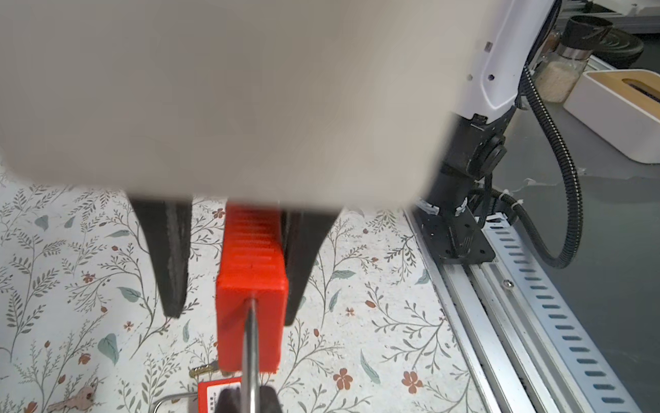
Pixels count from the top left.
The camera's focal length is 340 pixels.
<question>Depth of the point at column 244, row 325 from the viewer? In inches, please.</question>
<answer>3.9</answer>
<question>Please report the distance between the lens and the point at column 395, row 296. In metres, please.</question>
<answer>0.413</answer>
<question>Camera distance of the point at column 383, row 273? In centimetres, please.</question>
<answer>43.2</answer>
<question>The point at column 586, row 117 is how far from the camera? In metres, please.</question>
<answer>0.710</answer>
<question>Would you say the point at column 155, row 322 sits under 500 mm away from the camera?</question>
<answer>yes</answer>
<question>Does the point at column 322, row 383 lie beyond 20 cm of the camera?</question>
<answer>yes</answer>
